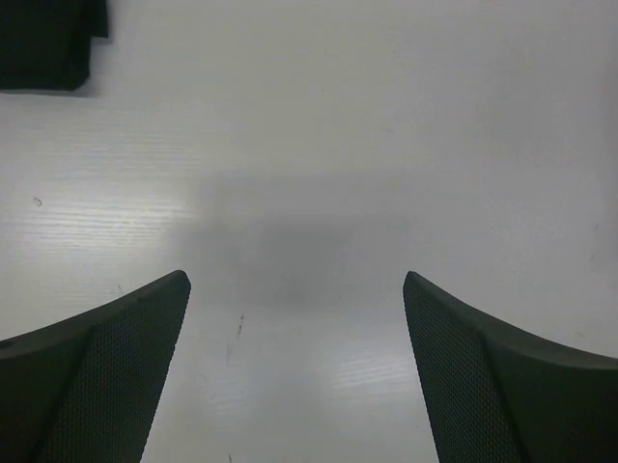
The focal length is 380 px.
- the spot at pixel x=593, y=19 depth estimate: 44cm
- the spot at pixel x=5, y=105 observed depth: 30cm
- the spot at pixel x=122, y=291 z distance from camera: 33cm
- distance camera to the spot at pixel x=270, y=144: 35cm
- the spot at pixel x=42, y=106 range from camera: 30cm
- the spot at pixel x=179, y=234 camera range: 34cm
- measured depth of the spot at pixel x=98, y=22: 31cm
